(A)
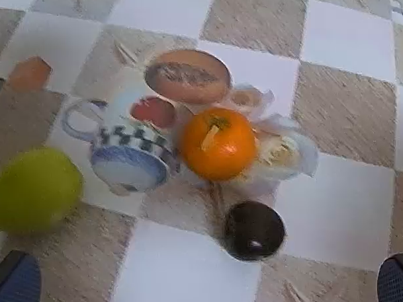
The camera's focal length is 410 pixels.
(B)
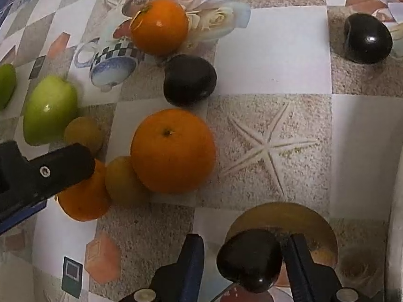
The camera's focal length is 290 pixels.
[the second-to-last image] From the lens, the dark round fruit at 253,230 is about 0.180 m away.
